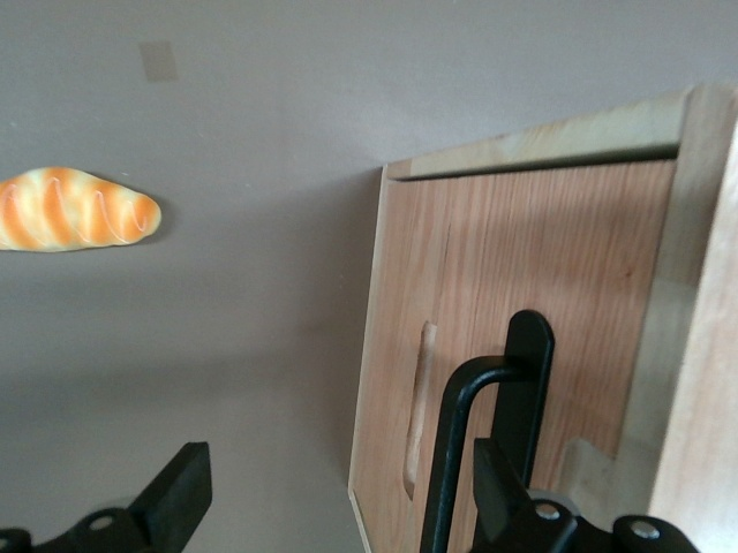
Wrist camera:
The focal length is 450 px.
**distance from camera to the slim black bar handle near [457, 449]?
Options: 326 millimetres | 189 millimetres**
189 millimetres

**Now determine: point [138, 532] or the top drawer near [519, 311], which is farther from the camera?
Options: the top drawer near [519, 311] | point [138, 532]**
the top drawer near [519, 311]

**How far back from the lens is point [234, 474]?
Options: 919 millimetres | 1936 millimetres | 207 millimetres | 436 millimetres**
436 millimetres

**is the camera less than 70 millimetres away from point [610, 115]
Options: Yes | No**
No

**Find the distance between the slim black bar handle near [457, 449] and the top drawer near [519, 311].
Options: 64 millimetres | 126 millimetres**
64 millimetres

